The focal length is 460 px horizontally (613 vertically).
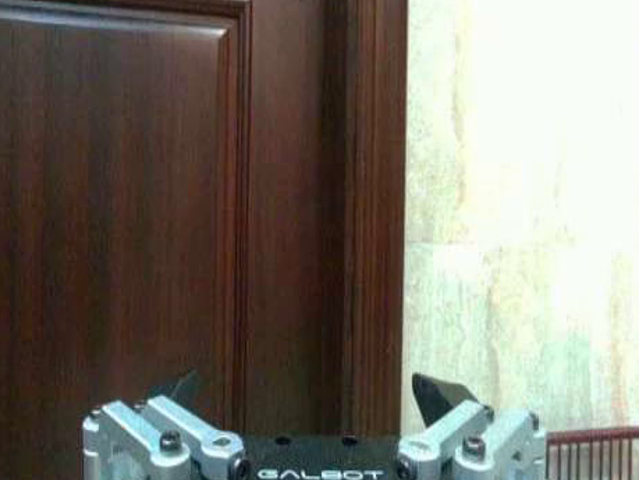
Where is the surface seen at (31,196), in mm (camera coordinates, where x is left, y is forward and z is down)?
(377, 557, -42)

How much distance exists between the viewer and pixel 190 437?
0.448 feet

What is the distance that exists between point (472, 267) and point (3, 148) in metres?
0.624

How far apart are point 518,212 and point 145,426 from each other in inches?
23.04

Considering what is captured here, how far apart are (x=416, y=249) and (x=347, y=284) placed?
3.84 inches

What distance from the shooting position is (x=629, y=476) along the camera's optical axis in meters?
0.666

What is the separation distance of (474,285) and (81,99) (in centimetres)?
55.3

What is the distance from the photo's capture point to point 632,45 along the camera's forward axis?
2.192 feet

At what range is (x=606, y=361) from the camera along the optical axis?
0.665 metres

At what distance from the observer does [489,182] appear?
0.617 meters

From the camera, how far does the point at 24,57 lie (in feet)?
1.805

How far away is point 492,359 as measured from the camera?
622mm

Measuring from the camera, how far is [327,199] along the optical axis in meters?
0.632

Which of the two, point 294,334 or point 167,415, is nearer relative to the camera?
point 167,415

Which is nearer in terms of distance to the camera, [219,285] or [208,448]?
[208,448]

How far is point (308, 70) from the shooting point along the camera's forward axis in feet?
2.122

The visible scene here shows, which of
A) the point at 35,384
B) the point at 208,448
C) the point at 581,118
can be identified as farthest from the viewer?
the point at 581,118

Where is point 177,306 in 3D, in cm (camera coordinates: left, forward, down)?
(19.8, 61.1, 6.9)

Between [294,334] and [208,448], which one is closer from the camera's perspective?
[208,448]

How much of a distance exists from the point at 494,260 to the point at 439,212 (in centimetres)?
9.4

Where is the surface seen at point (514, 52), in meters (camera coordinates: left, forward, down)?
(-0.260, 0.624, -0.190)

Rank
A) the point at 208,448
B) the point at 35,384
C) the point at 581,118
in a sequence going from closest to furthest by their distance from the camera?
the point at 208,448 < the point at 35,384 < the point at 581,118

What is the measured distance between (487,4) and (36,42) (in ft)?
1.952
